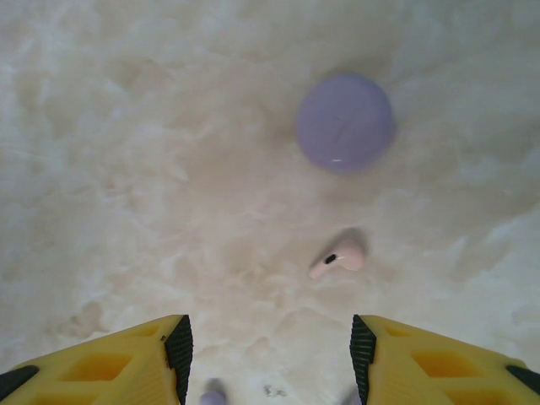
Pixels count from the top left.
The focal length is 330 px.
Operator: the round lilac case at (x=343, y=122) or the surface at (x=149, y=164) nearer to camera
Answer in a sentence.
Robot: It looks like the round lilac case at (x=343, y=122) is nearer.
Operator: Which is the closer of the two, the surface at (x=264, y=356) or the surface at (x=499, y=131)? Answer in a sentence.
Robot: The surface at (x=499, y=131) is closer to the camera.
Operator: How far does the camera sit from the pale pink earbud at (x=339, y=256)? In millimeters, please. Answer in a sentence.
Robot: That's 179 millimetres.
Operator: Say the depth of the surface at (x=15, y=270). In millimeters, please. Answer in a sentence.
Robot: The surface at (x=15, y=270) sits about 307 millimetres away.
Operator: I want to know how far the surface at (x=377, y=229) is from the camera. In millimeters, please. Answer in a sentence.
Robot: It's about 172 millimetres away.
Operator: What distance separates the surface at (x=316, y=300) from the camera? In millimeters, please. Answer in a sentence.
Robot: That's 185 millimetres.
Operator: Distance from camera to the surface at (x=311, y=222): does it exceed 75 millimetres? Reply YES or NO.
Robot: YES
